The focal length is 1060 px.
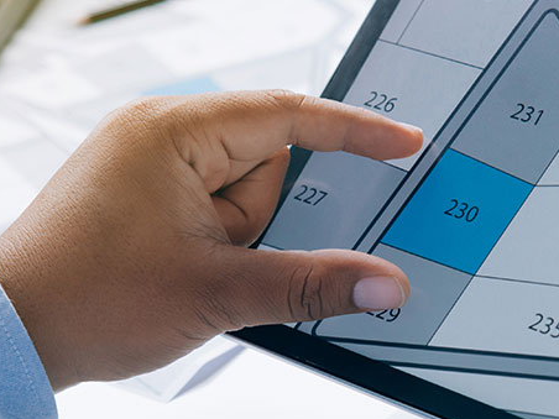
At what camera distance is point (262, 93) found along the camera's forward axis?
61 cm

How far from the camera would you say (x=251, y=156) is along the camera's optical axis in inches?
23.8

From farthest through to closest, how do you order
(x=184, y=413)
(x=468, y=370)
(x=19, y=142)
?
1. (x=19, y=142)
2. (x=184, y=413)
3. (x=468, y=370)

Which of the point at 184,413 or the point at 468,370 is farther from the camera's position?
the point at 184,413

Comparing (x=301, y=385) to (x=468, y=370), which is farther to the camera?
(x=301, y=385)

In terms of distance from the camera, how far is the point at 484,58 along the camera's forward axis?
569 millimetres

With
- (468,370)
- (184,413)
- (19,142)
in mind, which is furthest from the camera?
(19,142)

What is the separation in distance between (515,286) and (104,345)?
218 mm

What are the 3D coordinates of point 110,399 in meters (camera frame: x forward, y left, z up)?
(0.61, 0.10, -0.11)

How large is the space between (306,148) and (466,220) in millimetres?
111

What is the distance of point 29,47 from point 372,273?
530 mm

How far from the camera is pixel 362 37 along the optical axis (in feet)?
2.01

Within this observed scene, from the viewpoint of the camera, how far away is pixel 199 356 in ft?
2.09

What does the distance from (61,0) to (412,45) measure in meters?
0.51

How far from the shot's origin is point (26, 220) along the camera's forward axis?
1.93 feet

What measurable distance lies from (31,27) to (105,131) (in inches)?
16.3

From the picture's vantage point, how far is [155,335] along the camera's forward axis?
0.57 m

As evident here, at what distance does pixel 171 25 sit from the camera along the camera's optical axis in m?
0.95

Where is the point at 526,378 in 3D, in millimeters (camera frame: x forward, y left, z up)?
(491, -117, -80)

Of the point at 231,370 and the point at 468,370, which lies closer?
the point at 468,370

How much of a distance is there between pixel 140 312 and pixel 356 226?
0.40 feet

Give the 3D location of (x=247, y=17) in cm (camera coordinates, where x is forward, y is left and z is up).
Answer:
(94, 3, 17)

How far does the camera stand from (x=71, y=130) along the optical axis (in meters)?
0.84
